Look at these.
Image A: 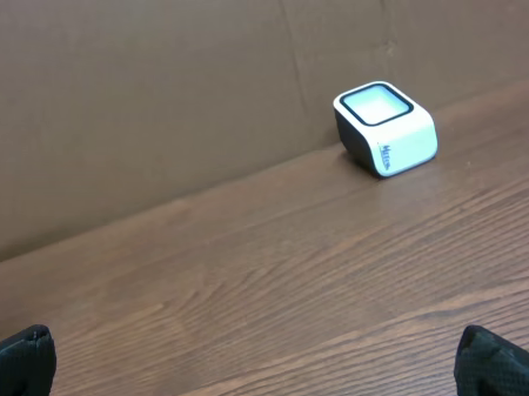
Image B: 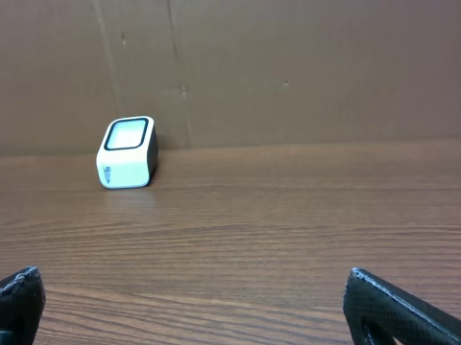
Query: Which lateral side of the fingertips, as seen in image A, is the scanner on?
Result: right
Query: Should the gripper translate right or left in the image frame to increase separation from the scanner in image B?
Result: right
